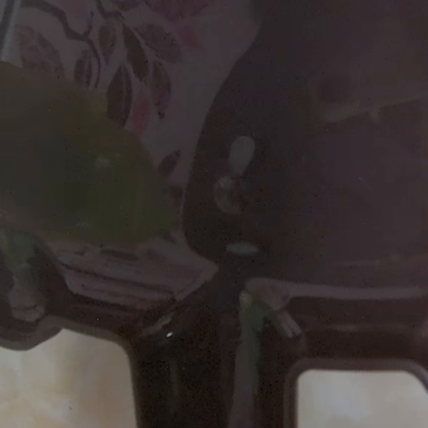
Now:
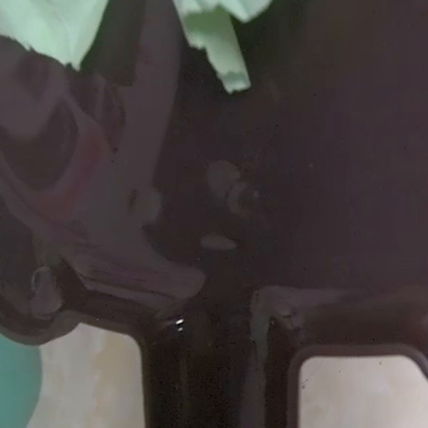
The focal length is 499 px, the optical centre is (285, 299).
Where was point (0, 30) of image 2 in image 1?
out of view
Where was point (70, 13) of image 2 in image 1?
out of view
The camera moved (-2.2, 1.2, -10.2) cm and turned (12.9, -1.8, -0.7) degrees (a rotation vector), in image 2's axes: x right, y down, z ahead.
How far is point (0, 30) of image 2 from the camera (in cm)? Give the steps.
In image 1: out of view, so can't triangulate
Depth by eye ≈ 10.4 cm
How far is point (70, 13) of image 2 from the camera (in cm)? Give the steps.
In image 1: out of view, so can't triangulate
Depth by eye ≈ 10.0 cm
